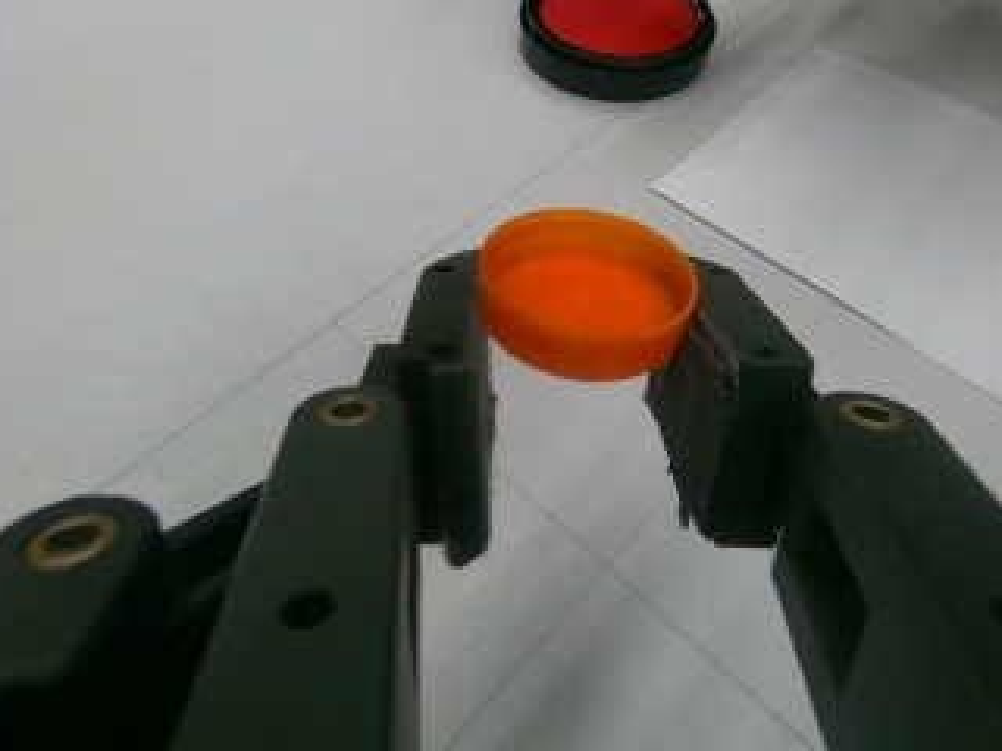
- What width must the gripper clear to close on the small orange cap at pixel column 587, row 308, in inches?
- Roughly 1.3 in.
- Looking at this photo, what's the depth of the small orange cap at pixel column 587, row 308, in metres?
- Roughly 0.101 m.
